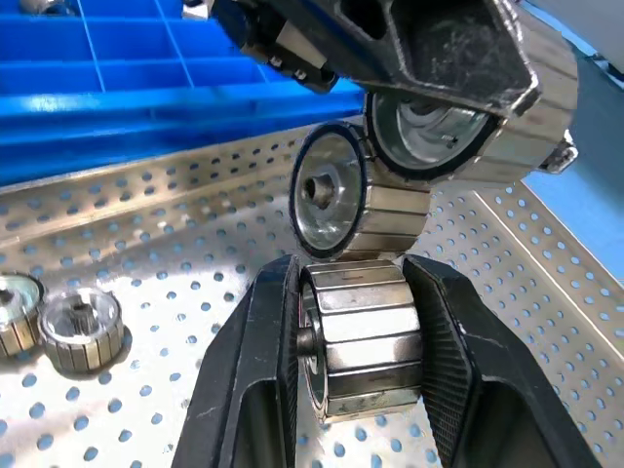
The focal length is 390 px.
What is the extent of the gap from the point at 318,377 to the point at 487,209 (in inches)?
11.37

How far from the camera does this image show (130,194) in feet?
0.744

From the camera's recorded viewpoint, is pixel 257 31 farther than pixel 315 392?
Yes

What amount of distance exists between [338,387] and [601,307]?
31.0cm

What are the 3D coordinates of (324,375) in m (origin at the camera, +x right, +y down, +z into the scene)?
(0.003, 0.029, 0.079)

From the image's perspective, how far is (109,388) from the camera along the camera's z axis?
182 millimetres

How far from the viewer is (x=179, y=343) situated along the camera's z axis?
202mm

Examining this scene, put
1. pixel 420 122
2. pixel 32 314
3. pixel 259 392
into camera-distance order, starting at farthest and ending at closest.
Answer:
pixel 32 314 > pixel 420 122 > pixel 259 392

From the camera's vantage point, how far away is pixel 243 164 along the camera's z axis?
25.9cm

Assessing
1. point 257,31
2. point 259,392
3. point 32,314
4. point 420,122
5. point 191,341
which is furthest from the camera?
point 191,341

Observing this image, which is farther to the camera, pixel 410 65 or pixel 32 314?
pixel 32 314

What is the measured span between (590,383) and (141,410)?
284 millimetres

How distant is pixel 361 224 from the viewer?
10.3 cm

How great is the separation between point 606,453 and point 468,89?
27.8 centimetres

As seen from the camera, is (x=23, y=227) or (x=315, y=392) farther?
(x=23, y=227)

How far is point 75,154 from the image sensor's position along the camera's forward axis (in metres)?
0.213

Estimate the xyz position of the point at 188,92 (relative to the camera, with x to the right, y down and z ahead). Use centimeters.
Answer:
(-7.0, -8.4, 22.0)

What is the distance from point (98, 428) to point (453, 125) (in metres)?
0.194

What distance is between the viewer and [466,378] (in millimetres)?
62

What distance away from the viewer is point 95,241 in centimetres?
21.9

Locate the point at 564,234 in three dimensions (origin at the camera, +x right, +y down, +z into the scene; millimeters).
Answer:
(203, -2, 300)

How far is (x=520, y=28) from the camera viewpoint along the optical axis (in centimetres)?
6.4

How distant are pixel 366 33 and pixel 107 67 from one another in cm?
26.7
